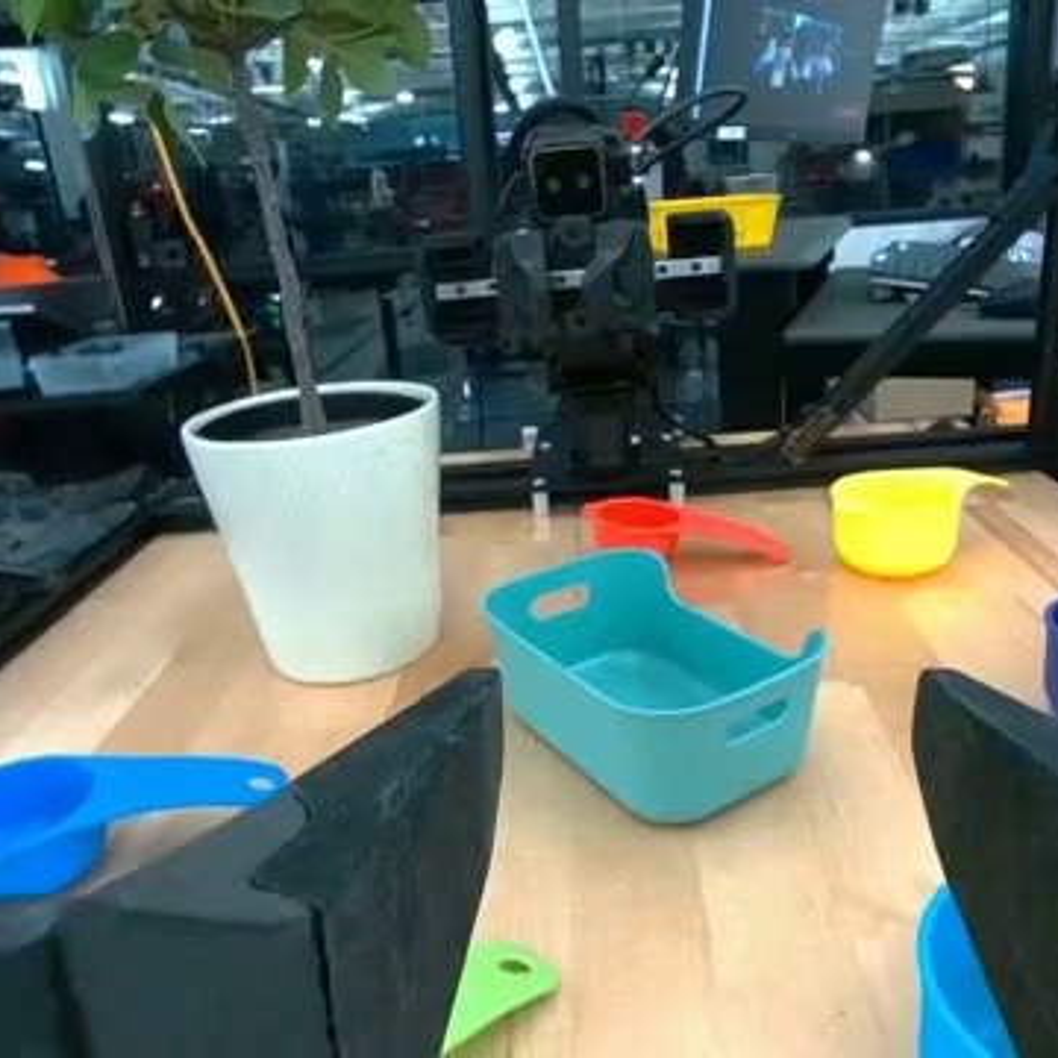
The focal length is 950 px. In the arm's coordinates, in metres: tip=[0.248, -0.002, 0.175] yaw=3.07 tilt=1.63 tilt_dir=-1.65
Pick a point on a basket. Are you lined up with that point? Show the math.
Basket: at (653, 683)
Where the gripper would land if lowered straight down: below the picture
Offset right in the picture ≈ 0.000 m
Offset up in the picture ≈ 0.348 m
Picture right, in the arm's axes = (cos(yaw), sin(yaw)) = (cos(3.07), sin(3.07)) = (-0.997, 0.072)
Picture up, in the arm's axes = (-sin(yaw), cos(yaw)) = (-0.072, -0.997)
Move = offset right * picture right + offset up * picture up = 0.000 * (-0.997, 0.072) + 0.348 * (-0.072, -0.997) = (-0.025, -0.347) m
Target = tip + move = (0.248, -0.002) + (-0.025, -0.347) = (0.223, -0.349) m
Distance to move = sqrt((-0.025)^2 + (-0.347)^2) = 0.348 m
Lined up (within 0.02 m)? 0.348 >= 0.02, so no
